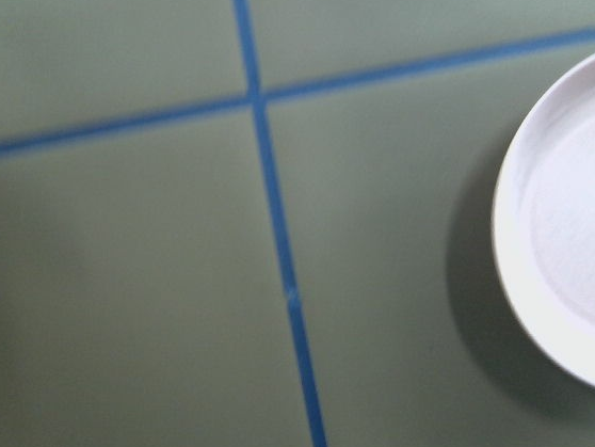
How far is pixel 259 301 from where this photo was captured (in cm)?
33.8

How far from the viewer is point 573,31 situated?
34.4cm

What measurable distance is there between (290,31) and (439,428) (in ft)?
0.950

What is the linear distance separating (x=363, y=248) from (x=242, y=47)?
0.158 m

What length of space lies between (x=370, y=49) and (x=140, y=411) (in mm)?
292

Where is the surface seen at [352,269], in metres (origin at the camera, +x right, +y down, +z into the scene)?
(0.037, 0.031, 0.340)

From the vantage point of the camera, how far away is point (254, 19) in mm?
335

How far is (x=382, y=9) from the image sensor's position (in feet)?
1.109

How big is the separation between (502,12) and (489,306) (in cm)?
20.0

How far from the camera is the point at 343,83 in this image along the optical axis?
1.111ft

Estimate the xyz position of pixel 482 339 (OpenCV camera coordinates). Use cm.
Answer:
(12.7, 8.0, 34.3)

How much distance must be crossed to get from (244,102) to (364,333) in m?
0.177

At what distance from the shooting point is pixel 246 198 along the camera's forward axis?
33.7 cm

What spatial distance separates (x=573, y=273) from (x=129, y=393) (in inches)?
12.36

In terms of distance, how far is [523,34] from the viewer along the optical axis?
1.124 ft

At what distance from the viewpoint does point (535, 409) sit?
1.132 feet

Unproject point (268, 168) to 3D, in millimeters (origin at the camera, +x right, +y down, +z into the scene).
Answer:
(-20, -38, 337)

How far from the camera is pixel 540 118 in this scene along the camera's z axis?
0.325 metres
